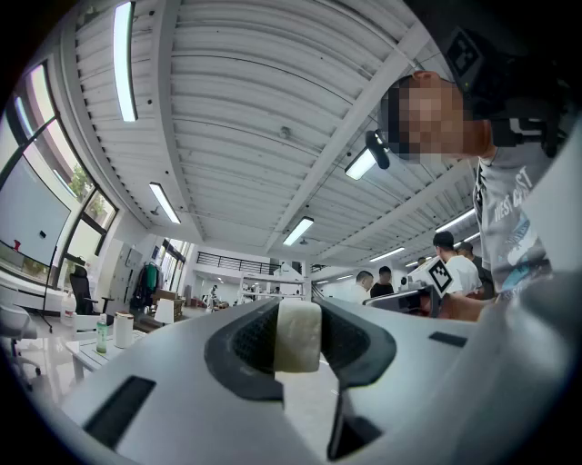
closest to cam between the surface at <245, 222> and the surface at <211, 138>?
the surface at <211, 138>

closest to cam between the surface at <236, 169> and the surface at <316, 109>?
the surface at <316, 109>

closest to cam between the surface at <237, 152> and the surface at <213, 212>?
the surface at <237, 152>

